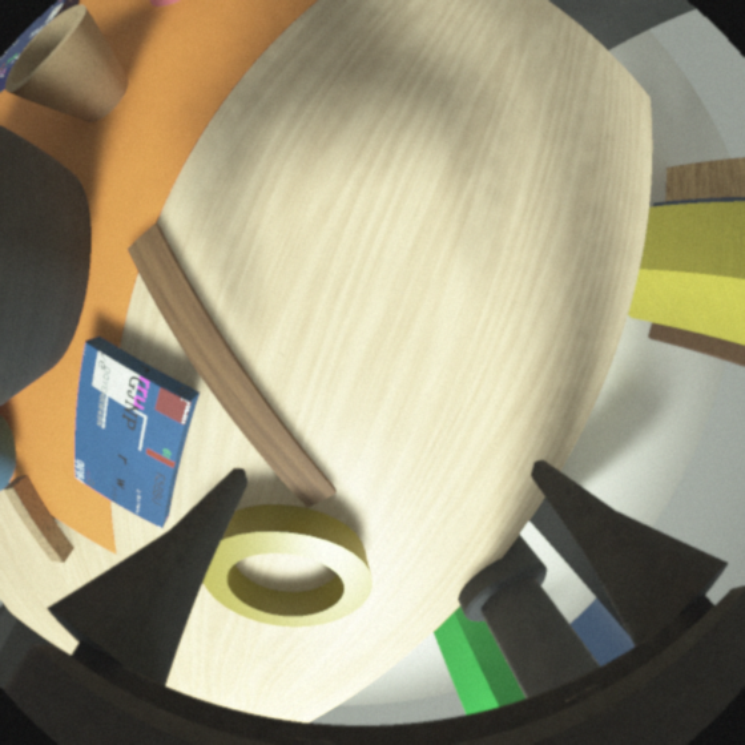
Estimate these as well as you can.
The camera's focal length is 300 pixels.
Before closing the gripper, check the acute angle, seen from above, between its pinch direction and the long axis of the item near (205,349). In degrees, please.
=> 60
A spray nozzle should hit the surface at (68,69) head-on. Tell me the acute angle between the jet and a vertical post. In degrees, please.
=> 84
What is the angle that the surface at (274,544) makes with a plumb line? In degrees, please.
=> 90
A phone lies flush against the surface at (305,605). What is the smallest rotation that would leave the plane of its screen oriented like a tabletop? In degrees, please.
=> 90
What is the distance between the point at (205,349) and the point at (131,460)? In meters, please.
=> 0.08
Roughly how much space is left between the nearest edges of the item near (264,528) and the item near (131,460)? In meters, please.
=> 0.03
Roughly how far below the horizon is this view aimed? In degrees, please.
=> 72
